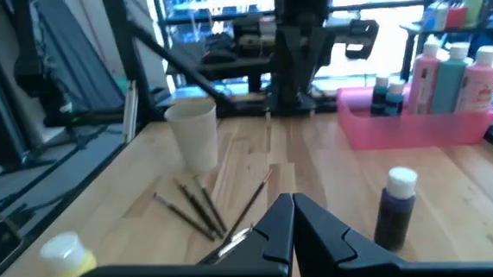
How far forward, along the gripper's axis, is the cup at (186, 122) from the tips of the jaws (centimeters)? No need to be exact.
33
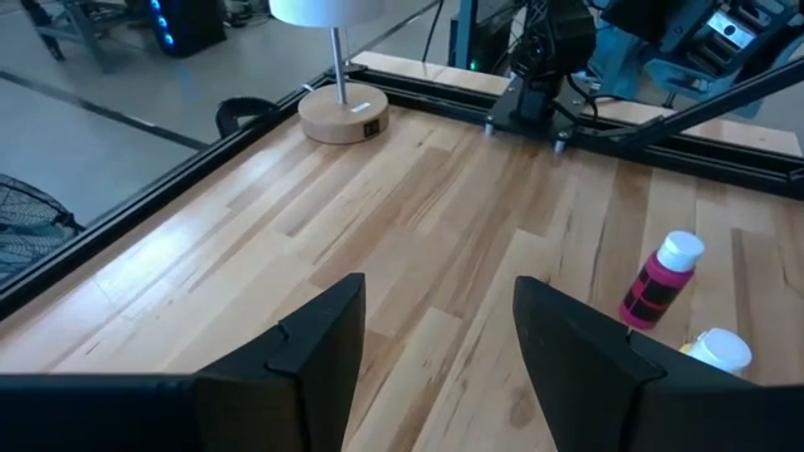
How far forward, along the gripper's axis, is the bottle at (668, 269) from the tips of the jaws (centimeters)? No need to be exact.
20
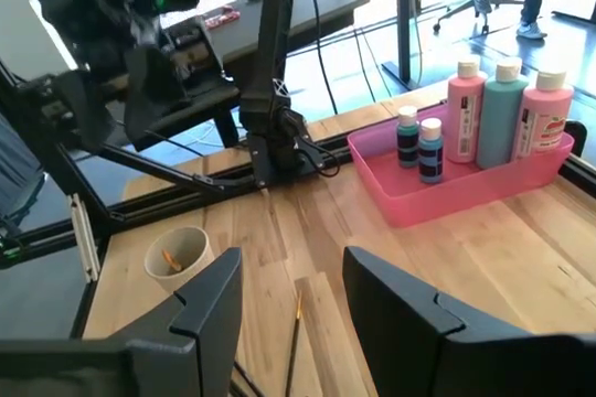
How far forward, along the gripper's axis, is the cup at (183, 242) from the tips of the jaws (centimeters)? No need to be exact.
32
